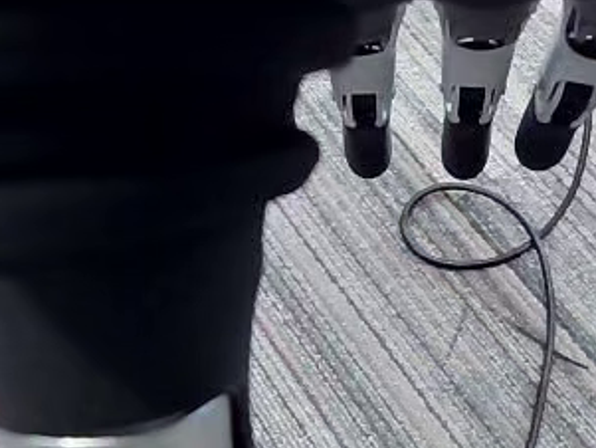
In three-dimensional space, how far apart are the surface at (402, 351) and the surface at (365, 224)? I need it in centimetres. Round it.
Close to 11 centimetres.
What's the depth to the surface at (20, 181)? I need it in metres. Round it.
About 0.08 metres.
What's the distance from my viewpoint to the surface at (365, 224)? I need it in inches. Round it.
I'd estimate 18 inches.
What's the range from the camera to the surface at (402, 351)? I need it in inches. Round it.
It's about 16 inches away.
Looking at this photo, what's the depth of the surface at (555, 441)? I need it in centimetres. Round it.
It's 36 centimetres away.
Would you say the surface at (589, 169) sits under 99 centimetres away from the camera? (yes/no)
Yes
